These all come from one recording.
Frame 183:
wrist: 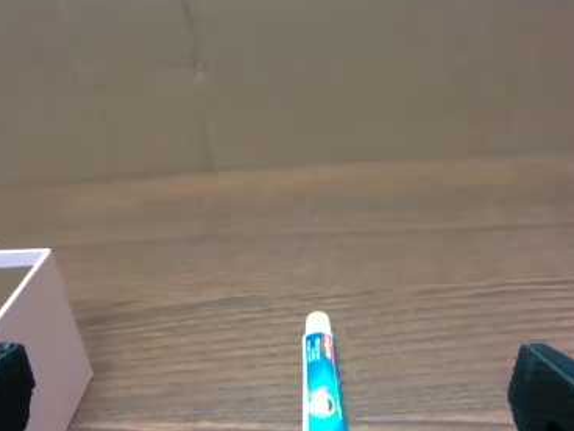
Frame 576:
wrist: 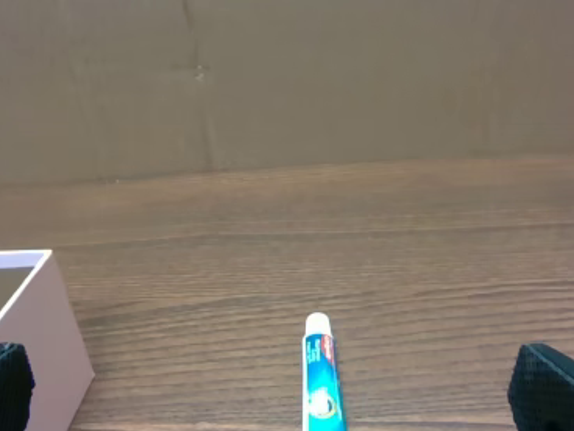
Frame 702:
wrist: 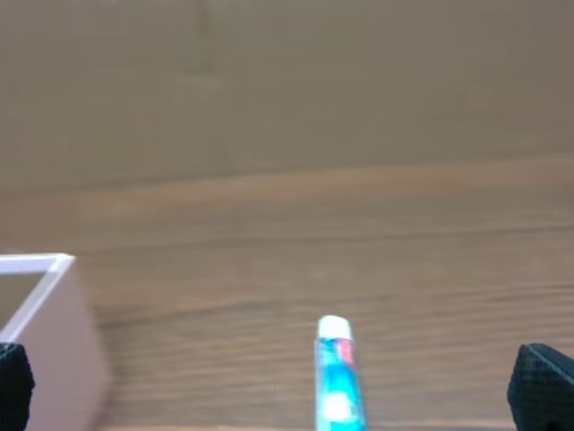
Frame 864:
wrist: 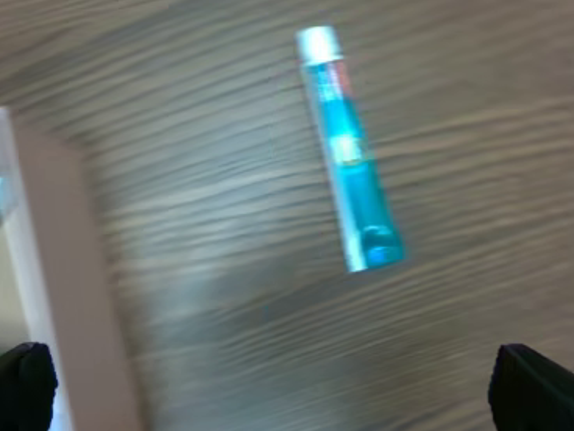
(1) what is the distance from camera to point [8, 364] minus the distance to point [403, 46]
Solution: Looks like -0.237 metres.
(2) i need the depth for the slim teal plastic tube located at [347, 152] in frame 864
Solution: The camera is 0.296 metres from the slim teal plastic tube located at [347, 152] in frame 864.
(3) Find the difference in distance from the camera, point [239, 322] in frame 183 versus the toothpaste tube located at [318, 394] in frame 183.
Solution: Roughly 0.088 metres.
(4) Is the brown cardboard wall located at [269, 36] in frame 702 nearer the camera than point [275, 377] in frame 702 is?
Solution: no
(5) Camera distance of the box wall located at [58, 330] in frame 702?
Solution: The depth is 0.281 metres.
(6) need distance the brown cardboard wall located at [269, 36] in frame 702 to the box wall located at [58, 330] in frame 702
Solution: Somewhere around 0.398 metres.
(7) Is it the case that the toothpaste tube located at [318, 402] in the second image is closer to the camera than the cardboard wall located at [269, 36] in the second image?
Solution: yes
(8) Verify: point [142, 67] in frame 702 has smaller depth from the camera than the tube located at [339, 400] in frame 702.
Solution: no
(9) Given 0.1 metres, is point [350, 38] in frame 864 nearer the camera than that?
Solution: no
